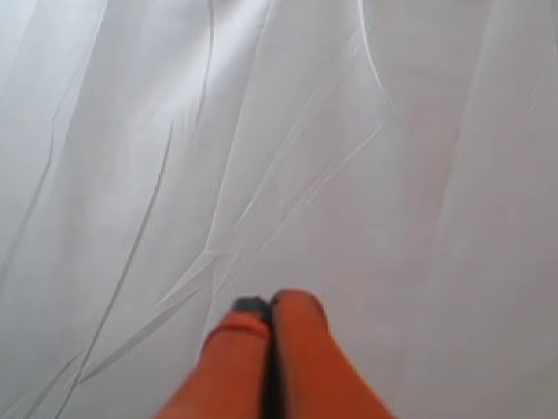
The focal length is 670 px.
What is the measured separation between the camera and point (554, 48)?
0.852 metres

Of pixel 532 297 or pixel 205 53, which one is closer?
pixel 532 297

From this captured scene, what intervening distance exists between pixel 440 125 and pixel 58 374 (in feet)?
1.898

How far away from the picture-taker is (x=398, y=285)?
0.817 metres

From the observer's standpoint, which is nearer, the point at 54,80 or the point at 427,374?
the point at 427,374

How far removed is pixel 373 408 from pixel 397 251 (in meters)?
0.758

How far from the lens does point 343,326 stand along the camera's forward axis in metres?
0.818

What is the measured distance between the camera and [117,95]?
3.033 feet

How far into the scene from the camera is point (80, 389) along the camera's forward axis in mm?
856

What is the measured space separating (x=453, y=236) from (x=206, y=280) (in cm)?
31.1

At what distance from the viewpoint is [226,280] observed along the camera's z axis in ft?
2.789

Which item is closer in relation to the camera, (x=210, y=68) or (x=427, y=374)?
(x=427, y=374)

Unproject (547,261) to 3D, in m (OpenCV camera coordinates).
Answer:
(0.317, 0.060, 0.799)

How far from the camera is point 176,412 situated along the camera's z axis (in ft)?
0.266

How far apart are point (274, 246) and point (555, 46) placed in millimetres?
442

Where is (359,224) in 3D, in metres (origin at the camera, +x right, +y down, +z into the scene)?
(0.101, 0.018, 0.838)

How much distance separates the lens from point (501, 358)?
0.785m

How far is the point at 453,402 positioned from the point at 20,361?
53.7 centimetres

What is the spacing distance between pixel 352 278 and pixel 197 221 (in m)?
0.213

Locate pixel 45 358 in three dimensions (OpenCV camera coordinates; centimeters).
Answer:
(-29.8, 18.9, 87.0)

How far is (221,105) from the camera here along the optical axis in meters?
0.896
